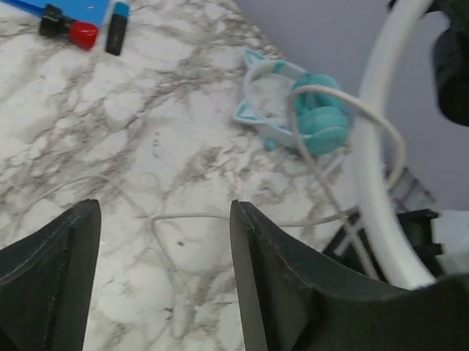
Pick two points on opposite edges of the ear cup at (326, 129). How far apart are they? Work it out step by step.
Real span ≈ 7.1 cm
Edge pixels: (317, 108), (335, 149)
Span in the image = √((335 − 317)² + (149 − 108)²) = 45 px
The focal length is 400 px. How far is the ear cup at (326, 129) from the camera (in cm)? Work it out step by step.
Depth = focal length × real span / span in the image = 400 × 7.1 / 45 = 63.1 cm
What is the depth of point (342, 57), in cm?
73.3
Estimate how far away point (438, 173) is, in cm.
71.0
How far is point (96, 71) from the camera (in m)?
0.554
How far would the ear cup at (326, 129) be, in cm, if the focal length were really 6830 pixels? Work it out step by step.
Depth = focal length × real span / span in the image = 6830 × 7.1 / 45 = 1077.6 cm
